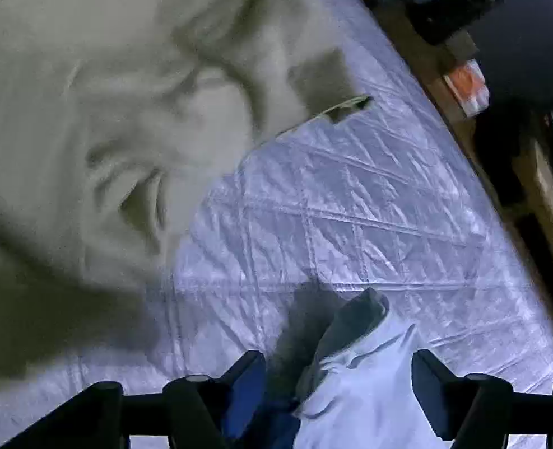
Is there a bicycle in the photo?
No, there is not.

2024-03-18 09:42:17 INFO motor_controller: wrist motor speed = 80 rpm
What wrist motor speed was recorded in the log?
The recorded wrist motor speed was 80 rpm.

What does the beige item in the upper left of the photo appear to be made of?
It appears to be made of fabric.

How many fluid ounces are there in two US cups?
There are 16 US fluid ounces in two US cups.

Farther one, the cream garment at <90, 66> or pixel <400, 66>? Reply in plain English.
Pixel <400, 66>, I'd say.

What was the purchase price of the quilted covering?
The photo cannot show its price.

